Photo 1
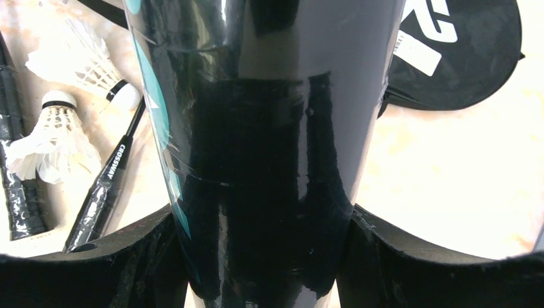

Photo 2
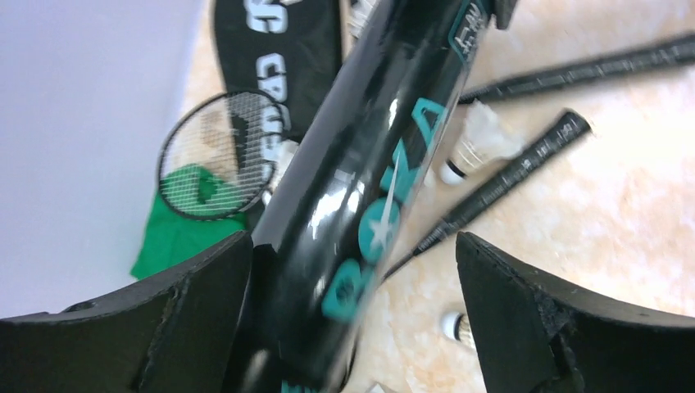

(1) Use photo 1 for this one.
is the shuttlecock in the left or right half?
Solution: left
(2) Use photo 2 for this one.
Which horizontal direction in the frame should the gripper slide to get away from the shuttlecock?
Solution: left
